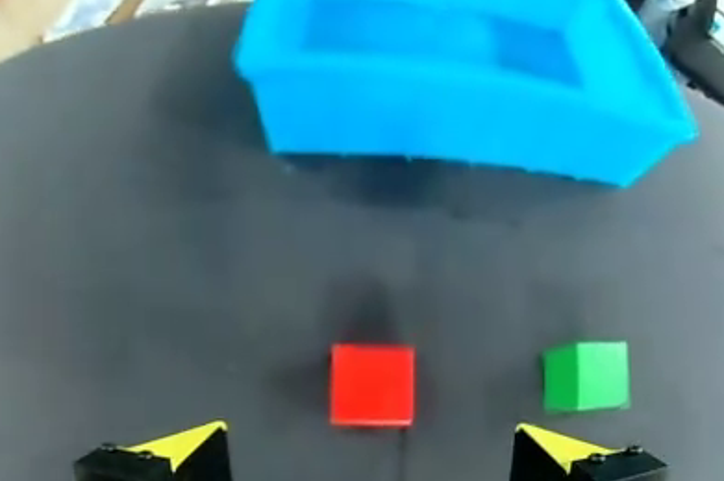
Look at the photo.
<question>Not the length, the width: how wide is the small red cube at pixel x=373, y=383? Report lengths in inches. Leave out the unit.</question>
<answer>1.2</answer>
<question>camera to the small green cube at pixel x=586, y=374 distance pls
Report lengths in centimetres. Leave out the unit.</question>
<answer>14.7</answer>
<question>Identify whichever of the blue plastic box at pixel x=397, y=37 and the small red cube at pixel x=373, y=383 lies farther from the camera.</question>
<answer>blue plastic box</answer>
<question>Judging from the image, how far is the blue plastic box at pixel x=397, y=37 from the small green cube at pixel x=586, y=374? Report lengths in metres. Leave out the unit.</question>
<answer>0.234</answer>
